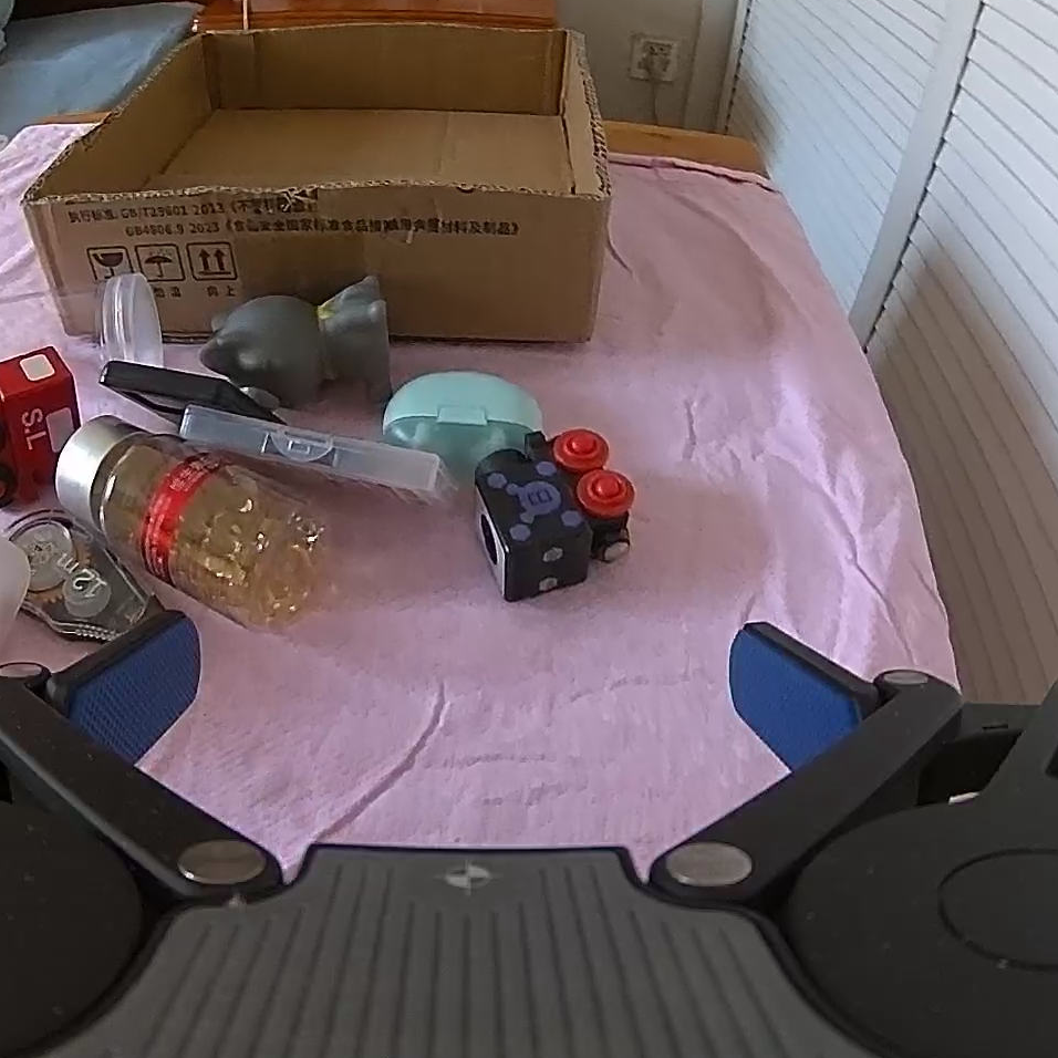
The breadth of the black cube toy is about 2.0 inches.
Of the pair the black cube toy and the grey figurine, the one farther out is the grey figurine.
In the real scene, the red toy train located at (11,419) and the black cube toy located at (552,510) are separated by 7.6 inches, point to point.
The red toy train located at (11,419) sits 10.4 inches from the camera.
